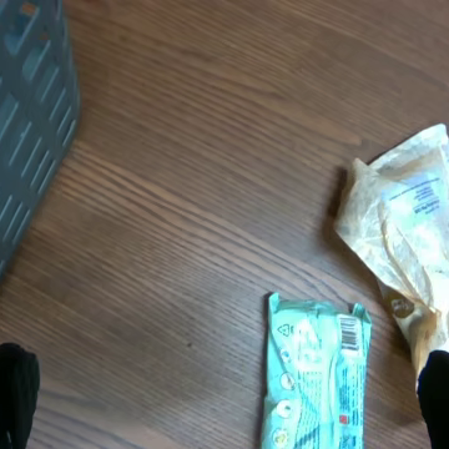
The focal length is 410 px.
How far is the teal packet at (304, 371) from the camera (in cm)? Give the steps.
True size ≈ 7.1 cm
Edge pixels: (267, 370), (366, 375)
Apparent size = √((366 − 267)² + (375 − 370)²) = 99 px
Depth = focal length × true size / apparent size = 410 × 7.1 / 99 = 29.4 cm
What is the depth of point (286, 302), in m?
0.32
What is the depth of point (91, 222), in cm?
31.5
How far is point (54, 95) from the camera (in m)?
0.23
